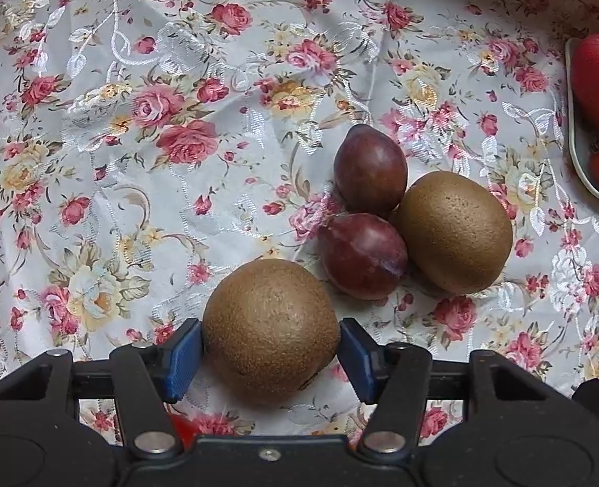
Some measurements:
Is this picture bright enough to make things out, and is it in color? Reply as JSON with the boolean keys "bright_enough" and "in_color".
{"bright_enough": true, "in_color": true}

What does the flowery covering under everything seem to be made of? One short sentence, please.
It seems to be made of woven fabric with a slight sheen.

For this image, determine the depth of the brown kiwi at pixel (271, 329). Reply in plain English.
The distance from the camera to the brown kiwi at pixel (271, 329) comes out to 12.3 centimeters.

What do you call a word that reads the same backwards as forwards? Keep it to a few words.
A palindrome.

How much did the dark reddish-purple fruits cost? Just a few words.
Can't tell from the photo.

